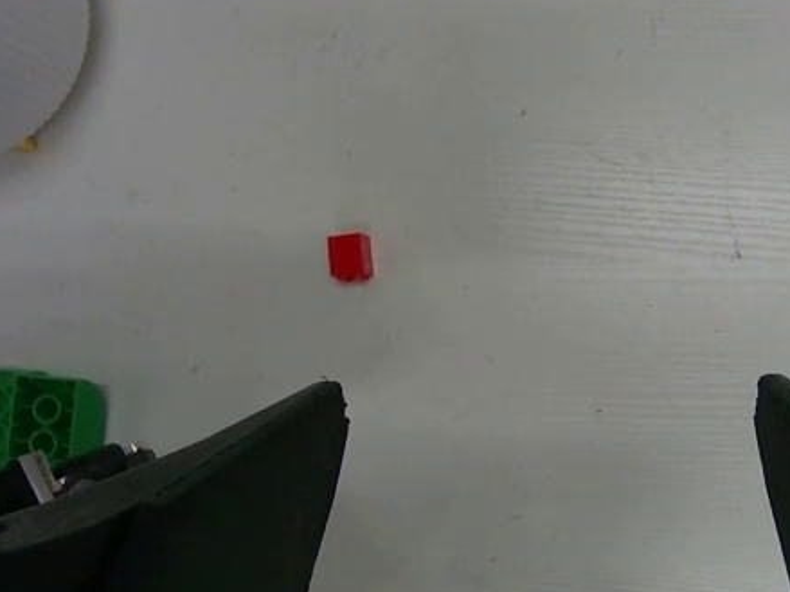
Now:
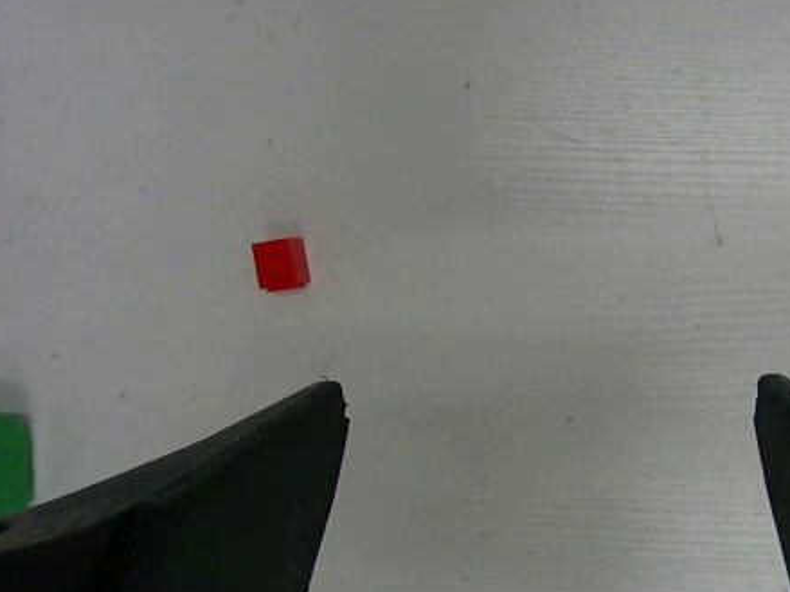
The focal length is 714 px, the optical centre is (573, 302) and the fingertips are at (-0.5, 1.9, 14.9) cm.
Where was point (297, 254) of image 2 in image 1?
[365, 248]
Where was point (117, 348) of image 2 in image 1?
[195, 327]
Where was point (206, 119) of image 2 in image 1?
[295, 132]
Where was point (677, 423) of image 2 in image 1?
[695, 420]
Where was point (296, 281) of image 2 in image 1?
[362, 273]
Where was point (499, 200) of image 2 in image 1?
[545, 212]
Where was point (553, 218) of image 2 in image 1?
[592, 229]
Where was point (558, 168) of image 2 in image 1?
[599, 186]
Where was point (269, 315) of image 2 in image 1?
[336, 303]
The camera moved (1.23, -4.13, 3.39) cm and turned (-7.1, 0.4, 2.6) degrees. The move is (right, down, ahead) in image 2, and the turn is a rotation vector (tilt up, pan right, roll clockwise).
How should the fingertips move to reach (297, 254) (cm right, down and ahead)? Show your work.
Match in image 1: (365, 248)
Lens distortion: small
Corrected for the turn = (365, 248) rotated by (7.1, -0.4, -2.6) degrees = (352, 167)
Shift in y = 167 - 254 = -87 px
Pixels from centre = 167 - 302 = -135 px
Depth = (focal length * move down - pixels from centre * move ahead) / shift = (714 * (-4.13) - (-135) * 3.39) / (-87) = (-2948.82 - (-457.65)) / (-87) = -2491.17 / (-87) = 28.6 cm
Right of the camera = (x - centre x) * depth / focal length = (297 - 573) * 28.6 / 714 = -11.1 cm
Down from the camera = (y - centre y) * depth / focal length = (254 - 302) * 28.6 / 714 = -1.9 cm
From the fingertips = (right, down, depth) - fingertips = (-11.1, -1.9, 28.6) - (-0.5, 1.9, 14.9) = (-10.6, -3.8, 13.7) cm
Between the fingers? no
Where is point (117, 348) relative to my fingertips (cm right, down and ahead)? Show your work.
Match in image 1: (195, 327)
Lens distortion: small
Corrected for the turn = (195, 327) rotated by (7.1, -0.4, -2.6) degrees = (187, 256)
Shift in y = 256 - 348 = -92 px
Pixels from centre = 256 - 302 = -46 px
Depth = (focal length * move down - pixels from centre * move ahead) / shift = (714 * (-4.13) - (-46) * 3.39) / (-92) = (-2948.82 - (-155.94)) / (-92) = -2792.88 / (-92) = 30.4 cm
Right of the camera ≈ -19.7 cm
Down from the camera ≈ 2.0 cm
From the fingertips = (right, down, depth) - fingertips = (-19.7, 2.0, 30.4) - (-0.5, 1.9, 14.9) = (-19.2, 0.1, 15.5) cm
Between the fingers? no
